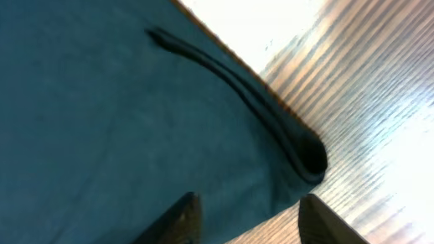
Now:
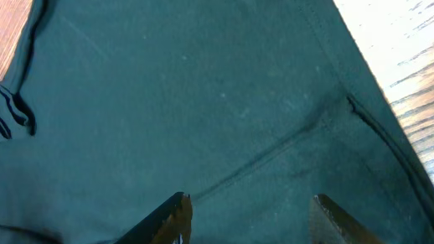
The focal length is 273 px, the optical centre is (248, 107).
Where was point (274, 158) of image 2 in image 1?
[128, 126]
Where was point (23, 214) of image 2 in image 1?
out of view
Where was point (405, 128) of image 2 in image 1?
[227, 44]
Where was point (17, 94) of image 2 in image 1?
out of view
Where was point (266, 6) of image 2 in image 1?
out of view
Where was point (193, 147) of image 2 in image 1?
[52, 146]
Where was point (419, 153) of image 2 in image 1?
[250, 65]
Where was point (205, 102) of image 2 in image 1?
[37, 93]
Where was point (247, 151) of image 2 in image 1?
[102, 129]
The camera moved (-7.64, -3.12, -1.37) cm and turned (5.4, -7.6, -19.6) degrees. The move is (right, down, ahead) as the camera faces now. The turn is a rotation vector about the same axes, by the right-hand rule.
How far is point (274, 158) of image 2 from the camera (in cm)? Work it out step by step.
Same point in image 1: (128, 126)
Lens distortion: small
With the camera's turn undone = (128, 126) rotated by (-5.4, 7.6, 19.6) degrees = (164, 116)
Disparity in x = 164 - 274 = -110 px
Pixels from centre = 164 - 248 = -84 px
Depth = (focal length * move right - pixels from centre * move ahead) / disparity = (273 * (-7.64) - (-84) * (-1.37)) / (-110) = (-2085.72 - 115.08) / (-110) = -2200.8 / (-110) = 20.0 cm
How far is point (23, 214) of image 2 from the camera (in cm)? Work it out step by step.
Same point in image 1: out of view, so can't triangulate
Estimated depth: about 37.1 cm
